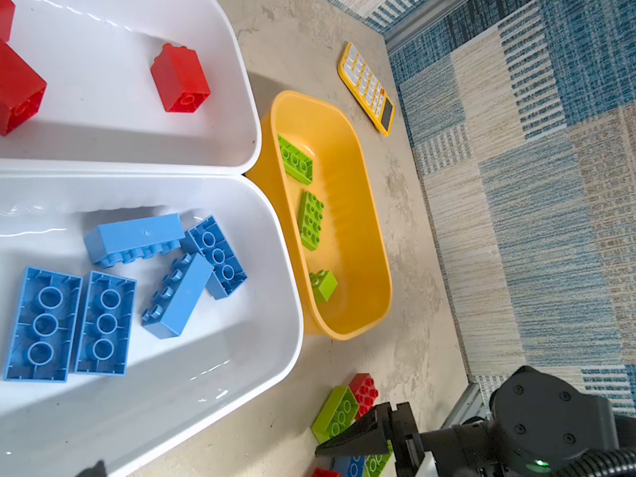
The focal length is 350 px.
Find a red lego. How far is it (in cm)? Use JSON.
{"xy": [179, 77], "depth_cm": 30.1}
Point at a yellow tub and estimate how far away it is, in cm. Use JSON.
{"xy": [301, 118], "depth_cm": 40.9}
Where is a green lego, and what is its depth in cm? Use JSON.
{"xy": [337, 416], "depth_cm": 39.9}
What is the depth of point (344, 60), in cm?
57.0
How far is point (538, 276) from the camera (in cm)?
67.6
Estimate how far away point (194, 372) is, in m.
0.30
